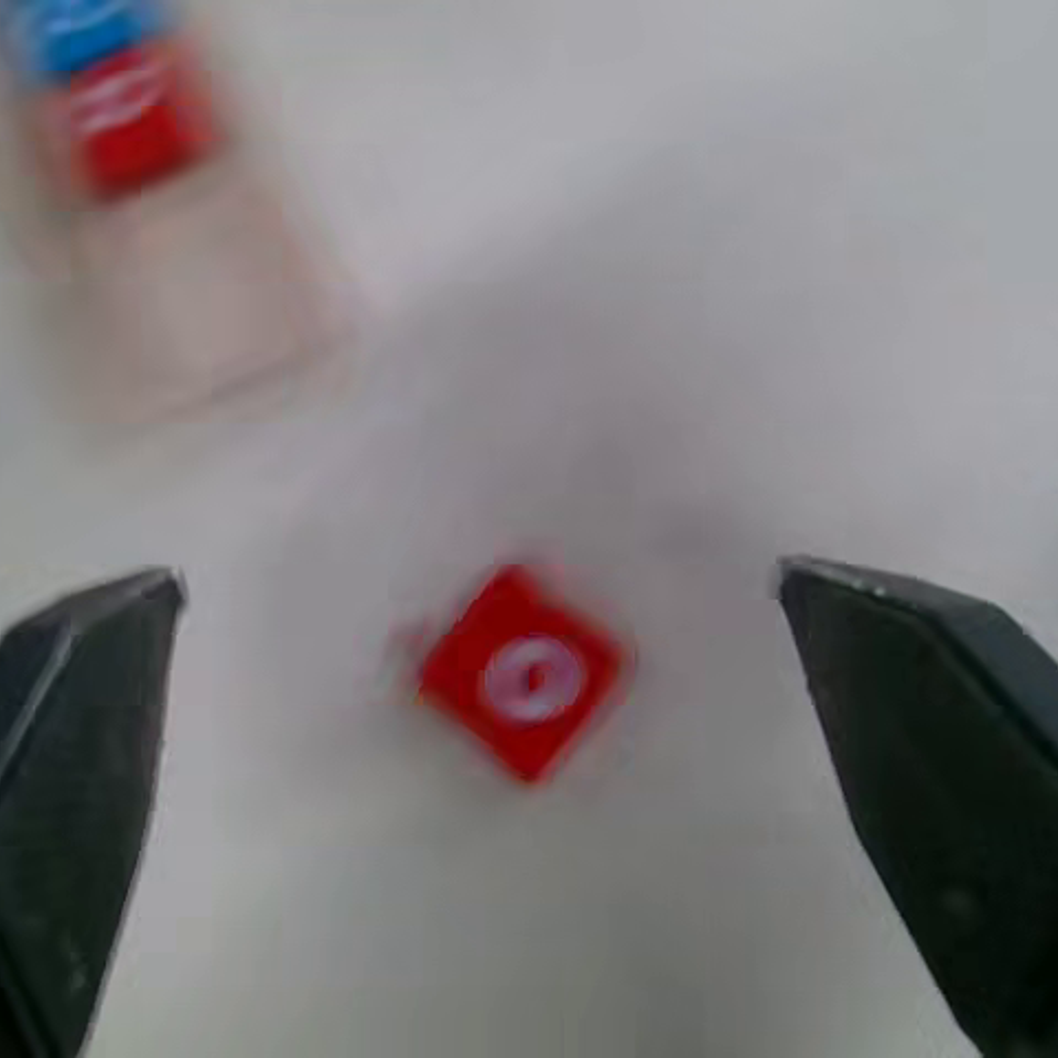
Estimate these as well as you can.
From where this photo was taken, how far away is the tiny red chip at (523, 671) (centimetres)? Approximately 15 centimetres.
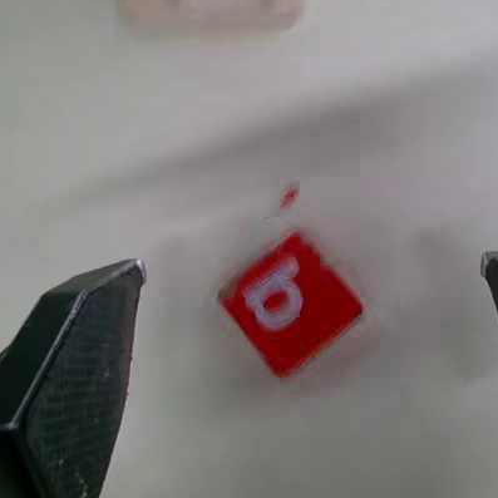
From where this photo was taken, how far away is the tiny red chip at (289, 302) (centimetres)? Approximately 13 centimetres.
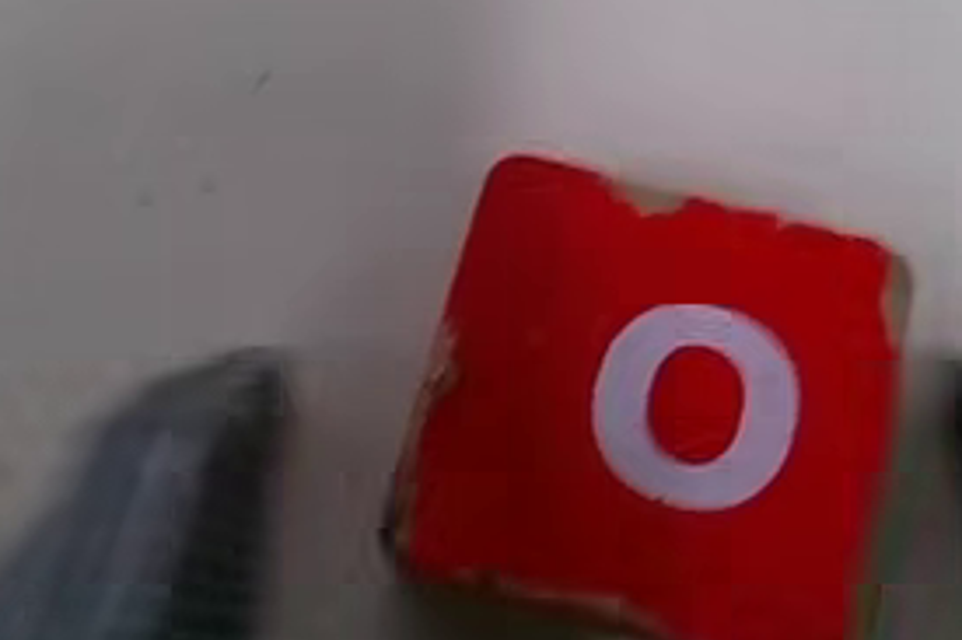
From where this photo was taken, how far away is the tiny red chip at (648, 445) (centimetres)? Approximately 9 centimetres.
